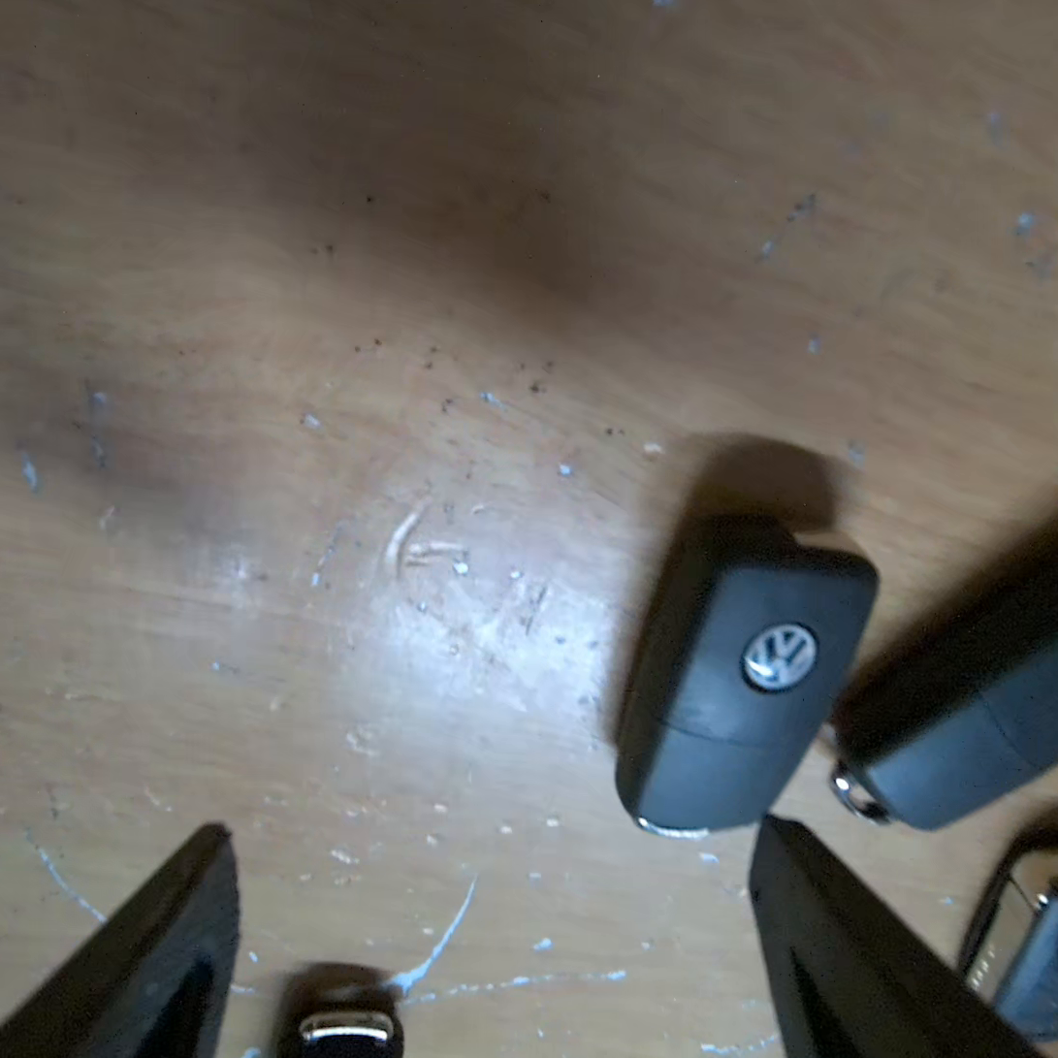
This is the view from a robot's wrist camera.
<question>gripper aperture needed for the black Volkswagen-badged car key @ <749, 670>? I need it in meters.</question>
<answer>0.035 meters</answer>
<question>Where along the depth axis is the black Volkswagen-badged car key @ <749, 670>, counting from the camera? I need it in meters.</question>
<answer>0.113 meters</answer>
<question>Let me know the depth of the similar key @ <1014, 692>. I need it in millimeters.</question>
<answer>122 millimeters</answer>
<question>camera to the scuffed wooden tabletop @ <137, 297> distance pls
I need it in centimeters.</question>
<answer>9.6 centimeters</answer>
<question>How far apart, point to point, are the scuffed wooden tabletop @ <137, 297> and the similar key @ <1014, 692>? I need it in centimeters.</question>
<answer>16.5 centimeters</answer>
